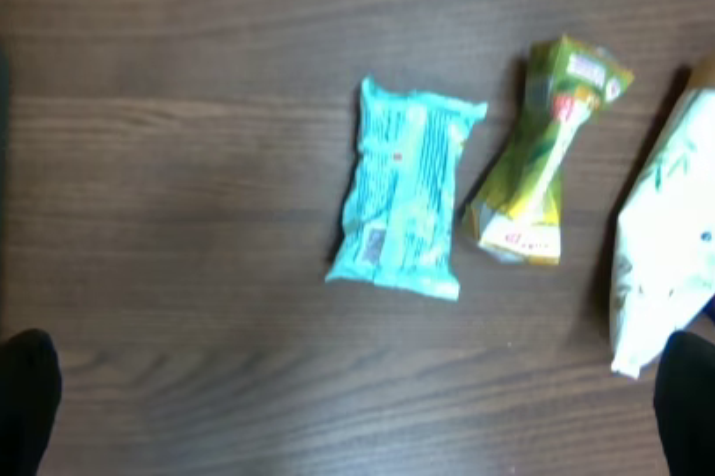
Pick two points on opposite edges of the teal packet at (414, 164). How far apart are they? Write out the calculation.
Physical size ≈ 12.1 cm
Edges: (393, 286), (427, 94)
Size in the image = √((427 − 393)² + (286 − 94)²) = 195 px
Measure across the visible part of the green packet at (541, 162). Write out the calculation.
Physical size ≈ 13.2 cm
Edges: (502, 259), (589, 46)
Size in the image = √((589 − 502)² + (259 − 46)²) = 230 px
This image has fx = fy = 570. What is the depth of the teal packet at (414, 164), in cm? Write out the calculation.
Depth = focal length × physical size ÷ size in the image = 570 × 12.1 ÷ 195 = 35.4 cm
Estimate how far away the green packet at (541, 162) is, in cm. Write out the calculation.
Depth = focal length × physical size ÷ size in the image = 570 × 13.2 ÷ 230 = 32.7 cm
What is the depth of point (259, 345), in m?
0.370
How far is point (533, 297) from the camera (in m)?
0.380
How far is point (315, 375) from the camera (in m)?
0.372
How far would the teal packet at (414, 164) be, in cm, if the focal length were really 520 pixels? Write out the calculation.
Depth = focal length × physical size ÷ size in the image = 520 × 12.1 ÷ 195 = 32.3 cm
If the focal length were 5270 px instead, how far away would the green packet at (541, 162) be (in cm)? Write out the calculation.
Depth = focal length × physical size ÷ size in the image = 5270 × 13.2 ÷ 230 = 302.5 cm
